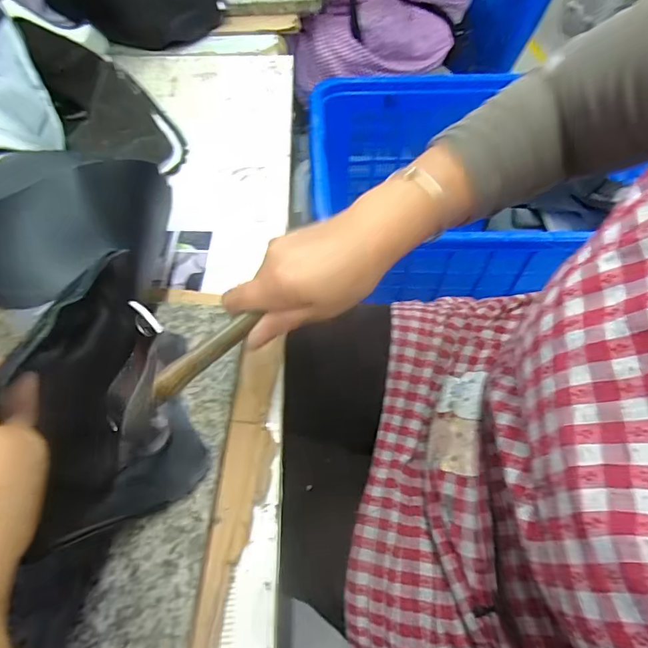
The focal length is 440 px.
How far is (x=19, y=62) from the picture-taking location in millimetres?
479

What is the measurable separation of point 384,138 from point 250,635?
100.5 cm

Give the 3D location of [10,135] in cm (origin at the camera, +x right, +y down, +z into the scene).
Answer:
(-39.9, -23.9, 51.7)

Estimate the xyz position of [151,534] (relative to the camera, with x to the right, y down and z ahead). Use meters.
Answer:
(-0.115, 0.137, 0.293)

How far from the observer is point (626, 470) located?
18.7 centimetres

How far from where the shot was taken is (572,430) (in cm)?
20.9

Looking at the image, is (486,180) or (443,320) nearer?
(486,180)

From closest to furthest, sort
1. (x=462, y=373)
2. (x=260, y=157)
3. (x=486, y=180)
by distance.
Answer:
(x=486, y=180) → (x=462, y=373) → (x=260, y=157)

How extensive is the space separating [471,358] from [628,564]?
10.79 inches

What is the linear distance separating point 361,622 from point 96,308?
34.2cm

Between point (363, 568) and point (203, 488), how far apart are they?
0.578 feet

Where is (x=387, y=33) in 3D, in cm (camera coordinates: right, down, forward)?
(14.9, -69.9, 100.9)

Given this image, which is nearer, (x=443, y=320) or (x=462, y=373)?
(x=462, y=373)

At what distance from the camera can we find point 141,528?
29.4 centimetres

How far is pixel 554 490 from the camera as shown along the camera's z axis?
0.21 m

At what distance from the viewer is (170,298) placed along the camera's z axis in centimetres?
42.9

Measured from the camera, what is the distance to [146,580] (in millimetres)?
279

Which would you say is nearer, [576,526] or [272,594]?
[576,526]

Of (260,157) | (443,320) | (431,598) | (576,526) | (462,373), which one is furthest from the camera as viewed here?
(260,157)

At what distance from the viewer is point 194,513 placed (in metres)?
0.30

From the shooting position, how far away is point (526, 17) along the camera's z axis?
4.225 feet

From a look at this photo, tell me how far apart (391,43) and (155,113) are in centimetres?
69.7

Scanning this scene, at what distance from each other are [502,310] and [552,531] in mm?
308
